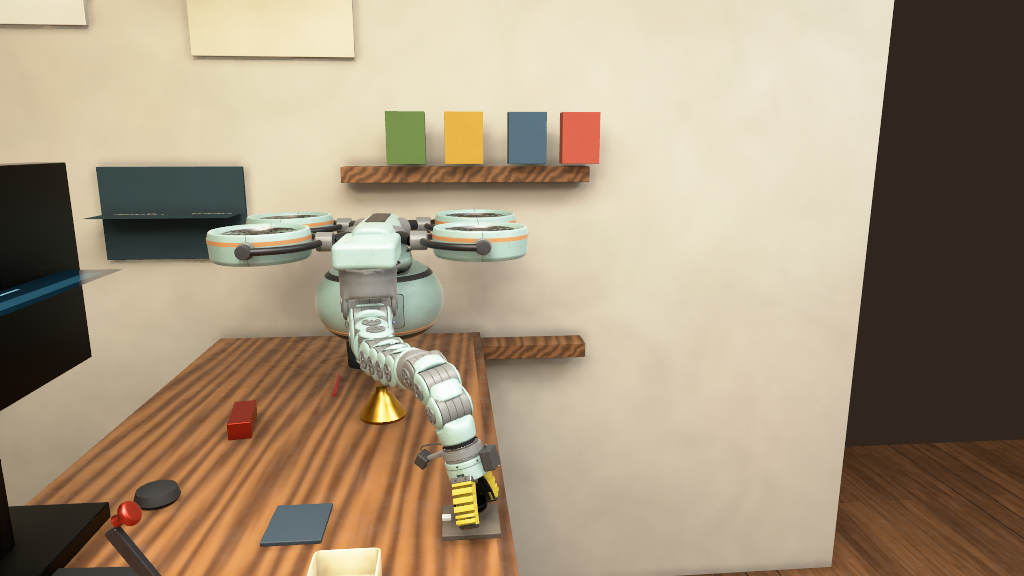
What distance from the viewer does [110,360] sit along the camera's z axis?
2296 millimetres

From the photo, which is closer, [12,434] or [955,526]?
[12,434]

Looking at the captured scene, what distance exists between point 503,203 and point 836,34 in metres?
1.263

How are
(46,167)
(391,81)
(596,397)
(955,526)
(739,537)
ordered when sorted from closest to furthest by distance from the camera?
(46,167) → (391,81) → (596,397) → (739,537) → (955,526)

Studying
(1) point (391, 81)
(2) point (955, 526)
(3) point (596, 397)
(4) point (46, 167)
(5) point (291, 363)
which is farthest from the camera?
(2) point (955, 526)

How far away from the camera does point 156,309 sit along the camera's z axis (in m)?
2.274

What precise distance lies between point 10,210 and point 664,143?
1.846m

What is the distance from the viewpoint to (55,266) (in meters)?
1.191

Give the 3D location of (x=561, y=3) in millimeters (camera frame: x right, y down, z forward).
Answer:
(160, -921, 2187)

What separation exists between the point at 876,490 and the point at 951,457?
0.697 metres

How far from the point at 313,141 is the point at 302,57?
0.261 m

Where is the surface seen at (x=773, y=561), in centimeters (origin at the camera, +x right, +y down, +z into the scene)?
(104.5, 109.3, 270.0)

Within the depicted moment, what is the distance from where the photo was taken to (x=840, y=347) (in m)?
2.531

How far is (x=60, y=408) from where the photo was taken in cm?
231.5

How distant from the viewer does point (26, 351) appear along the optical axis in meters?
1.105

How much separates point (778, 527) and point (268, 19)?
2601 mm

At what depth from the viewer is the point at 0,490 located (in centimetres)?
103.6

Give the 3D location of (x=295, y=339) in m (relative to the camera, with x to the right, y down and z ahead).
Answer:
(-0.738, 0.175, 2.303)

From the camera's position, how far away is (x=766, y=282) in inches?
96.47

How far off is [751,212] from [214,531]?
1.955 meters

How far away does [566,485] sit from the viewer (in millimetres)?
2548

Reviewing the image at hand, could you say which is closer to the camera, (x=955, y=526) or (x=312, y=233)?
(x=312, y=233)

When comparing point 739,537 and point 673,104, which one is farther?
point 739,537
